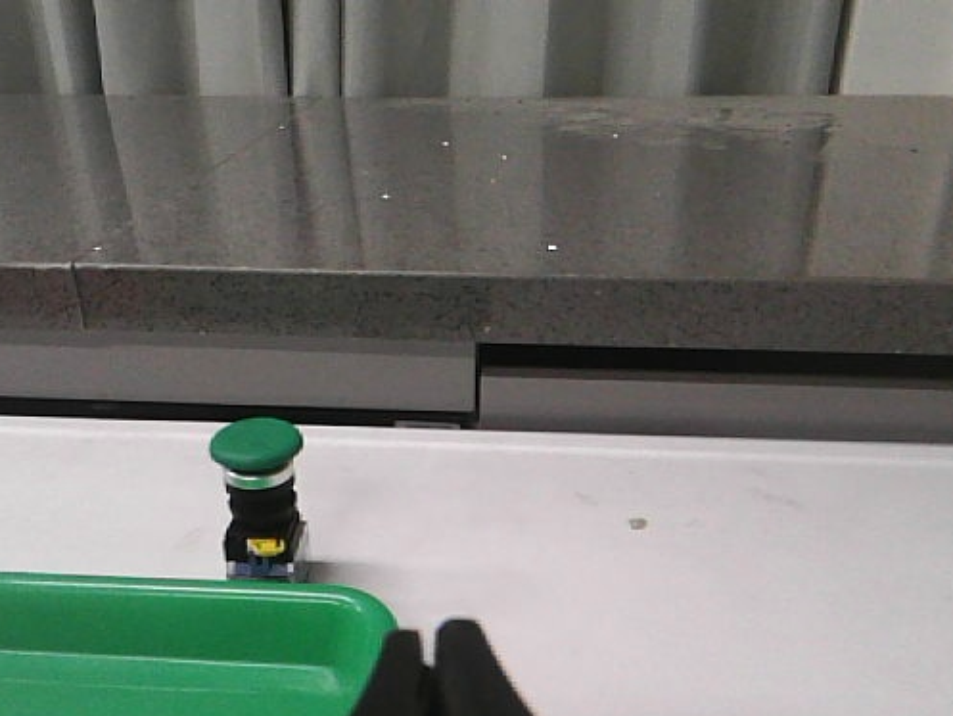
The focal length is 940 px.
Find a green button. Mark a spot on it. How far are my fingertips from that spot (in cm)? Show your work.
Where the fingertips would meet: pixel (447, 697), depth ≈ 11.7 cm
Green button: pixel (252, 446), depth ≈ 38.3 cm
Ahead = object depth - fingertip depth = 38.3 - 11.7 = 26.6 cm
Right of the fingertips ≈ -7.3 cm
Down from the fingertips ≈ -2.9 cm
Straight-line distance = sqrt(ahead^2 + right^2 + down^2) = sqrt(26.6^2 + (-7.3)^2 + (-2.9)^2) = 27.7 cm
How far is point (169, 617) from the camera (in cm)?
37.9
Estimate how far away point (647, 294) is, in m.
0.494
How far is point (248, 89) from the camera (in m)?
1.168
